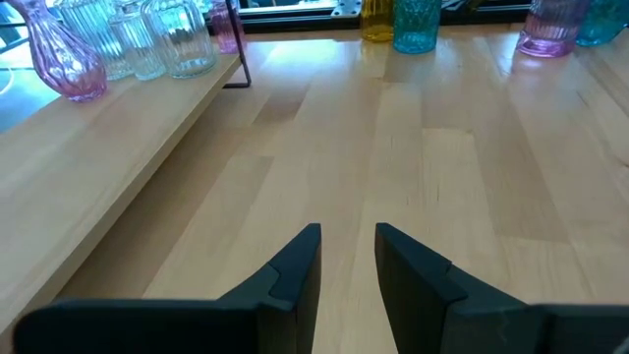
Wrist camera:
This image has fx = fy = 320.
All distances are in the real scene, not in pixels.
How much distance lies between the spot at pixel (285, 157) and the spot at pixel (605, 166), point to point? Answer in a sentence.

Measured in 3D, the distance from the spot at pixel (285, 157) to the spot at pixel (605, 166) is 10.7 in.

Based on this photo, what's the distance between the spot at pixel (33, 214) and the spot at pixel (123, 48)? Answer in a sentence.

The distance separating the spot at pixel (33, 214) and the spot at pixel (123, 48) is roughly 8.6 in.

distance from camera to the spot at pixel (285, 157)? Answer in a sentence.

The distance from the camera to the spot at pixel (285, 157) is 12.3 in.

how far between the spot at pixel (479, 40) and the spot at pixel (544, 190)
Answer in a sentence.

The spot at pixel (479, 40) and the spot at pixel (544, 190) are 12.2 in apart.

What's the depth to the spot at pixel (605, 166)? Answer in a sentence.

From where the picture was taken, the spot at pixel (605, 166) is about 10.1 in away.

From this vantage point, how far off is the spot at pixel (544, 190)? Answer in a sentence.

The image puts the spot at pixel (544, 190) at a depth of 9.7 in.

